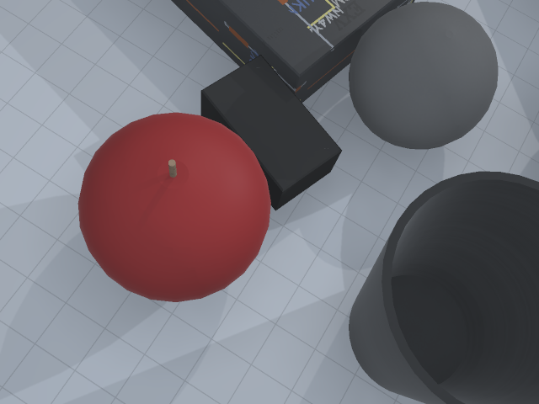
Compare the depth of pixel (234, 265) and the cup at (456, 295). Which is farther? The cup at (456, 295)
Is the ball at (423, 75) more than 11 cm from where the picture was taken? Yes
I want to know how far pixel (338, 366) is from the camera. 26.5 cm
